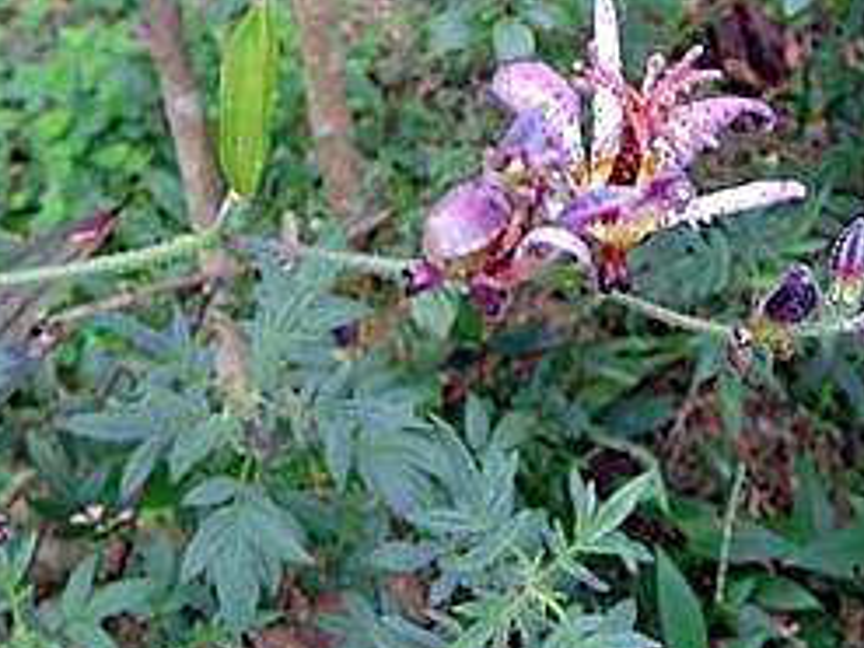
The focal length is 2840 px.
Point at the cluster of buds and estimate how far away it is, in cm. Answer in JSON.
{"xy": [830, 299], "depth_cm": 30.3}
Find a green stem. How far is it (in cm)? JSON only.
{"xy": [8, 278], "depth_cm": 27.5}
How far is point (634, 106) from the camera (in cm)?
28.3
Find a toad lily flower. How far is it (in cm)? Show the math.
Location: (589, 173)
Opposite edges: (407, 278), (743, 96)
Apparent span = sqrt((743 - 407)^2 + (278 - 96)^2) = 382 px
True span: about 3.7 cm
Depth = focal length * true span / apparent span = 2840 * 3.7 / 382 = 27.5 cm
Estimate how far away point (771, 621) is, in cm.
46.9
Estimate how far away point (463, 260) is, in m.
0.266
